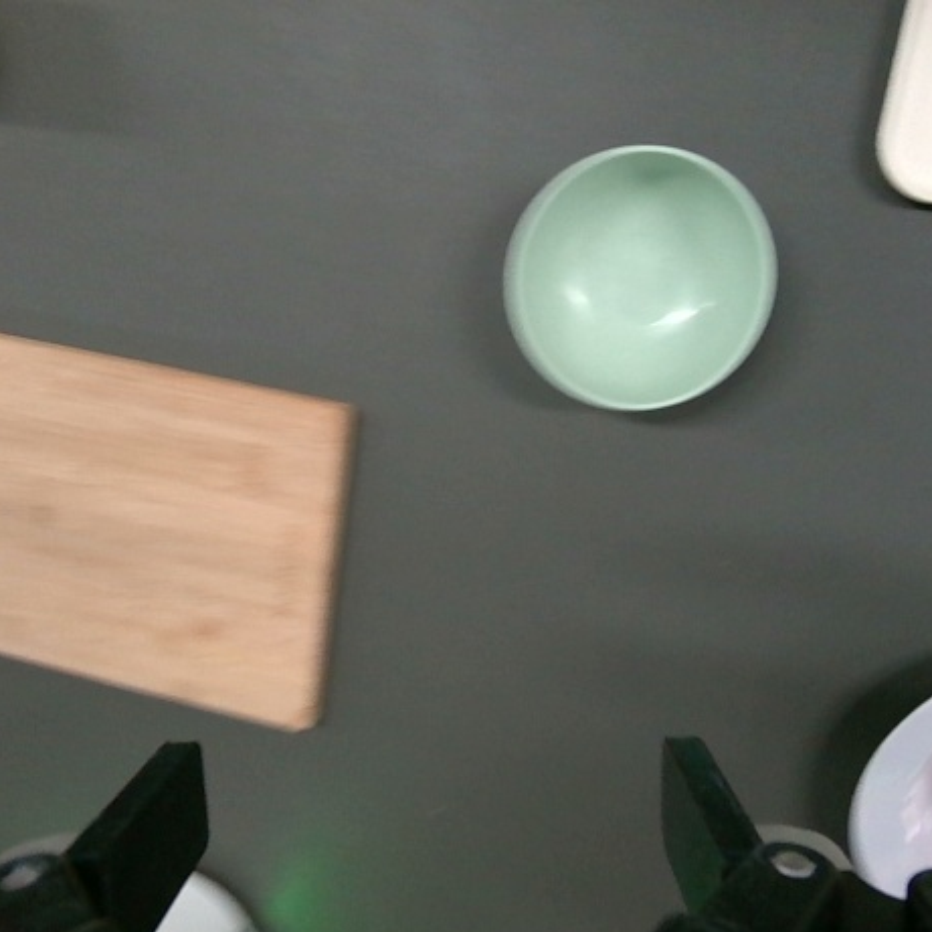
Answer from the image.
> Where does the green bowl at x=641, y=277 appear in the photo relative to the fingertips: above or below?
above
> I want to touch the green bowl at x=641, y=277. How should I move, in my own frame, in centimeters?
right: 10.0, up: 16.1, forward: 30.2
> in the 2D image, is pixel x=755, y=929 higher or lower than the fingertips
lower
